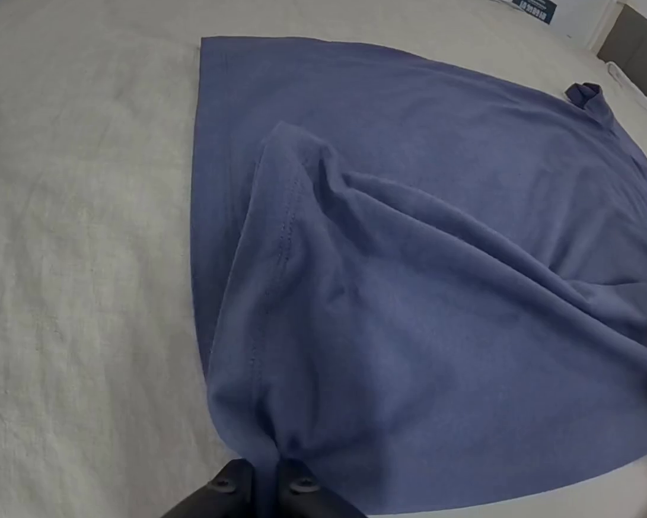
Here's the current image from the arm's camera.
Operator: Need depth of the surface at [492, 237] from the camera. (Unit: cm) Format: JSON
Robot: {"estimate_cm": 17.3}
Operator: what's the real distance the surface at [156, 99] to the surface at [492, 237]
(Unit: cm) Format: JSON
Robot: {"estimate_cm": 21.9}
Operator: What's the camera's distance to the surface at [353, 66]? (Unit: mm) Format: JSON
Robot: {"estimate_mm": 242}
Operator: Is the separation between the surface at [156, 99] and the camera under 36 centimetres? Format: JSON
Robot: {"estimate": true}
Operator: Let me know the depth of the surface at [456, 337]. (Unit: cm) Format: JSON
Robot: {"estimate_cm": 14.9}
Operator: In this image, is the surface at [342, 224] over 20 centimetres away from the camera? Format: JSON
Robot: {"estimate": false}
